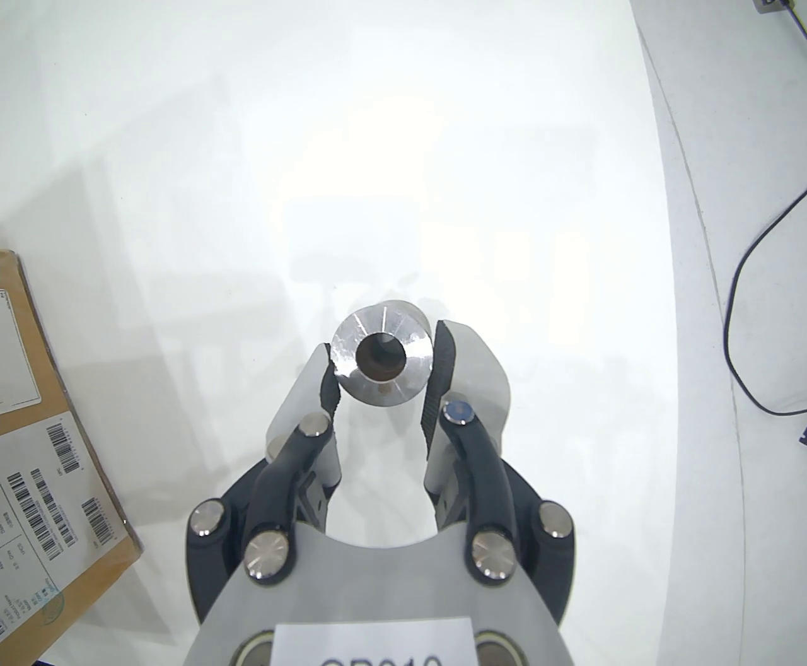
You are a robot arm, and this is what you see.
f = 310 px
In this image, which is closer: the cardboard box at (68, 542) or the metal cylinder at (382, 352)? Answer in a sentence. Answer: Measured from the camera, the closer of the cardboard box at (68, 542) and the metal cylinder at (382, 352) is the metal cylinder.
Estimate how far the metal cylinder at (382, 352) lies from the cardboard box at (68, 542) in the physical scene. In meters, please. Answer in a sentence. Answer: The direct distance between the cardboard box at (68, 542) and the metal cylinder at (382, 352) works out to 0.243 meters.
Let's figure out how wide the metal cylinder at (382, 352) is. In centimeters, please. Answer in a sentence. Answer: A gripper closing on the metal cylinder at (382, 352) needs an opening of about 3.5 centimeters.
